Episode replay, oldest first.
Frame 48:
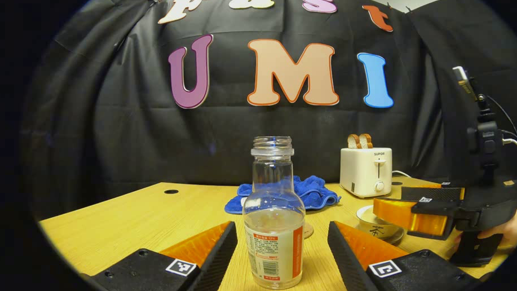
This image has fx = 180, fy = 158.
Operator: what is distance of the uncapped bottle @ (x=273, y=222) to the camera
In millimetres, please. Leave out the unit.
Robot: 135
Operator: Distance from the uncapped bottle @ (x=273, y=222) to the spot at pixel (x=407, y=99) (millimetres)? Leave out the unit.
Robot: 858
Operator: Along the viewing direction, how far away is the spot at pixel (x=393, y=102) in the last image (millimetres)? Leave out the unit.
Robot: 601
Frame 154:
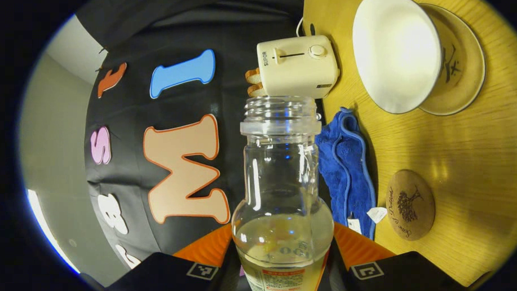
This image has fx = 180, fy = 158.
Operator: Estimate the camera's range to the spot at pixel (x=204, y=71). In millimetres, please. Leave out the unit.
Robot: 532
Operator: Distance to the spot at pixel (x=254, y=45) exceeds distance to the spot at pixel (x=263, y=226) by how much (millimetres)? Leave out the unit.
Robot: 437
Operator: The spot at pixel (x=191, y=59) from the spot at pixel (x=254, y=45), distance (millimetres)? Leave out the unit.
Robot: 227
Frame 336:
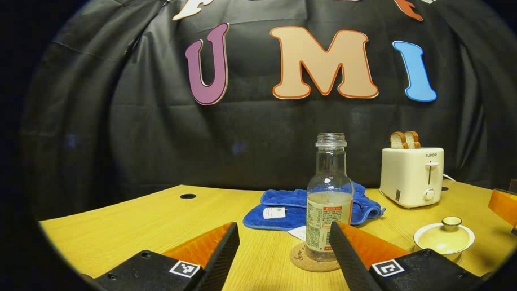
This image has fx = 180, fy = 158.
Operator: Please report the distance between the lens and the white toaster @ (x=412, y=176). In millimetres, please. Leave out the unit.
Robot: 284
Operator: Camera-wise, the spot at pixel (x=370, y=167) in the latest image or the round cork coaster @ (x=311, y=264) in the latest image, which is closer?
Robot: round cork coaster @ (x=311, y=264) in the latest image
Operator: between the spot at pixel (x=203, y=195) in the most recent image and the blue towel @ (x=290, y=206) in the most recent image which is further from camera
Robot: spot at pixel (x=203, y=195) in the most recent image
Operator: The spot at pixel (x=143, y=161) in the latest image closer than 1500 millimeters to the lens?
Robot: Yes
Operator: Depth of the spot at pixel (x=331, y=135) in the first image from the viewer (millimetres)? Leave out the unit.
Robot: 626
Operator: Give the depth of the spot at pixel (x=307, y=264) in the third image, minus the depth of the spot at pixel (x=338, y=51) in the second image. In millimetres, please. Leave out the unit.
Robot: -98
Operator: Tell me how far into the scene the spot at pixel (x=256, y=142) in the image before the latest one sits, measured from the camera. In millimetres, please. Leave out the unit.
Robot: 84
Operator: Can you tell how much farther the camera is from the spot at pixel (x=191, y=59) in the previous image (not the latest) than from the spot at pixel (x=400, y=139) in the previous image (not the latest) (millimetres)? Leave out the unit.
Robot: 376
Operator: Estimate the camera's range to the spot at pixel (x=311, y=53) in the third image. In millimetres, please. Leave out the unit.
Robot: 505
